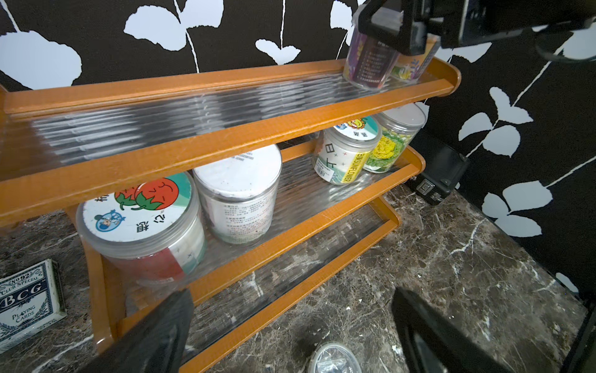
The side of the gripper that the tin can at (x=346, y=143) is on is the right.
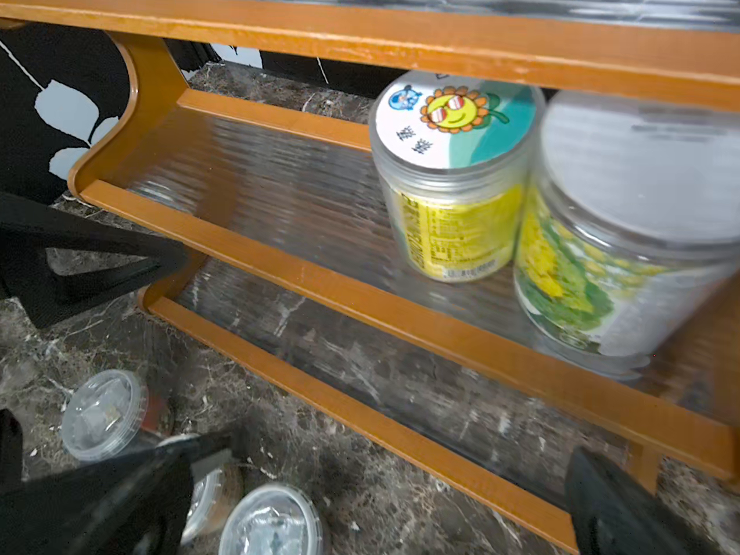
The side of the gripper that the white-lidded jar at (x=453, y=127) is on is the right.
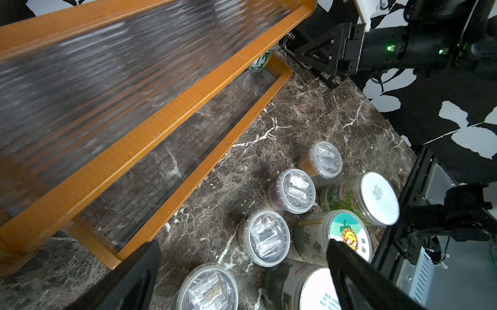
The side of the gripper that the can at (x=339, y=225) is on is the right.
